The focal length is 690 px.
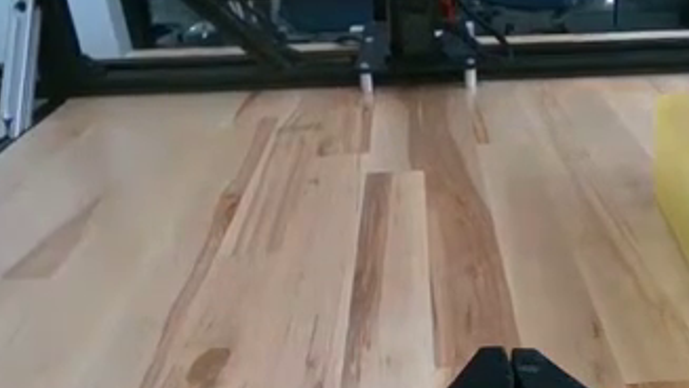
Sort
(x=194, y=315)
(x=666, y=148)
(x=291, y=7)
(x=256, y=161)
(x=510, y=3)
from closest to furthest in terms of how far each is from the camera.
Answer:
(x=194, y=315) → (x=666, y=148) → (x=256, y=161) → (x=291, y=7) → (x=510, y=3)

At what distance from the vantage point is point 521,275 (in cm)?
39.1

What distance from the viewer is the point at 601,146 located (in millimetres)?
549

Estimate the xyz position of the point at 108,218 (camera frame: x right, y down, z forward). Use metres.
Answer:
(-0.163, 0.018, 0.511)

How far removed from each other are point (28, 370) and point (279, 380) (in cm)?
12.7

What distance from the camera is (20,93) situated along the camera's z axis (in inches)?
27.97

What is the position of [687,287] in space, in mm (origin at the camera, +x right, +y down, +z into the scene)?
(192, 52, 360)

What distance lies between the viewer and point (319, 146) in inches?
23.65

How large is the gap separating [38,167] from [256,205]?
0.216 m

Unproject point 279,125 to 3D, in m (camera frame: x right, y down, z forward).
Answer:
(-0.057, -0.062, 0.659)

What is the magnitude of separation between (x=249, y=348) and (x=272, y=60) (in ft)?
1.526

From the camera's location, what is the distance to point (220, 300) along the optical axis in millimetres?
399

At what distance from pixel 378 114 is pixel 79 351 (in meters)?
0.372

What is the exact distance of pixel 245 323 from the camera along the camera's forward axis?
377 millimetres

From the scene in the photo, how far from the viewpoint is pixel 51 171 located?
1.967 feet

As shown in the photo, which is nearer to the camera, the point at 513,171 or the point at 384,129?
the point at 513,171

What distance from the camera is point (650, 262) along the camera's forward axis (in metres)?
0.388

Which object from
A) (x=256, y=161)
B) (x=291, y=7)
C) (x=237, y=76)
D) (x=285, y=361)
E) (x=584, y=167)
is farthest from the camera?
(x=291, y=7)

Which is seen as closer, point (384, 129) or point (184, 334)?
point (184, 334)

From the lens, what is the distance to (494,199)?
480mm

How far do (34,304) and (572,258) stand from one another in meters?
0.312

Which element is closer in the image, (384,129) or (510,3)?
(384,129)

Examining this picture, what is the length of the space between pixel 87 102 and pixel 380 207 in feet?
1.357
